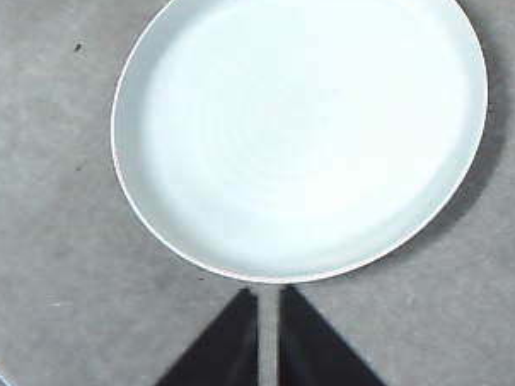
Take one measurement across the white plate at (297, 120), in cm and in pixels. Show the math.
Actual size ~ 18.4 cm
Edge pixels: (113, 111), (485, 111)
Size in pixels = 485 - 113 = 372 px
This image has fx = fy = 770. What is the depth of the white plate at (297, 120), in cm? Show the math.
Distance = focal length * actual size / size in pixels = 770 * 18.4 / 372 = 38.1 cm
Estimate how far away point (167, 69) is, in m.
0.412
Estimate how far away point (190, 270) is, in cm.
36.7
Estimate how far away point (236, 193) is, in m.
0.373
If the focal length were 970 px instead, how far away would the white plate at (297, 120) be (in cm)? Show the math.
Distance = focal length * actual size / size in pixels = 970 * 18.4 / 372 = 48.0 cm
